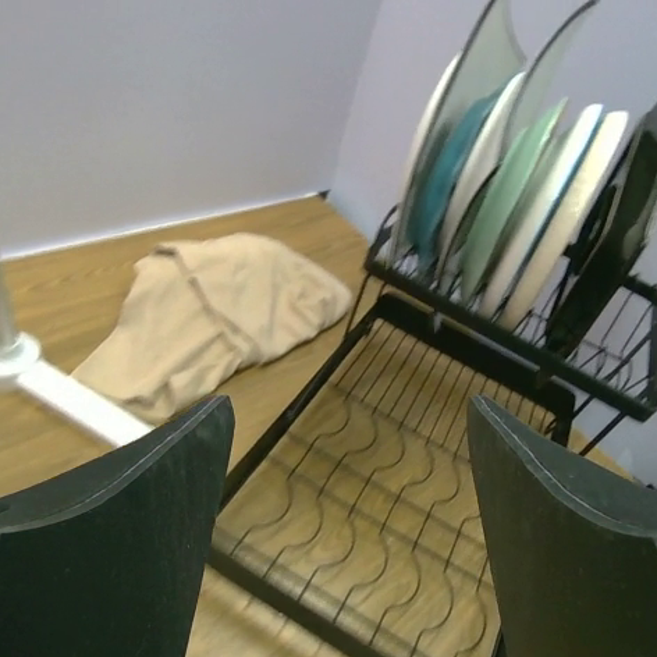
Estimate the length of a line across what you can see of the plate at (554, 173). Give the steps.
Physical size ≈ 17.7 cm
Edges: (480, 314), (589, 105)
Size in pixels = sqrt((589 - 480)^2 + (314 - 105)^2) = 236 px
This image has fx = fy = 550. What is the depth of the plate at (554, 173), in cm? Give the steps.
Distance = focal length * physical size / size in pixels = 550 * 17.7 / 236 = 41.2 cm
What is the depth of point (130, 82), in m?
0.637
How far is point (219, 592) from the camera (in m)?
0.473
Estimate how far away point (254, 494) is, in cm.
52.1
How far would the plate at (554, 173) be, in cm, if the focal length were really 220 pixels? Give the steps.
Distance = focal length * physical size / size in pixels = 220 * 17.7 / 236 = 16.5 cm
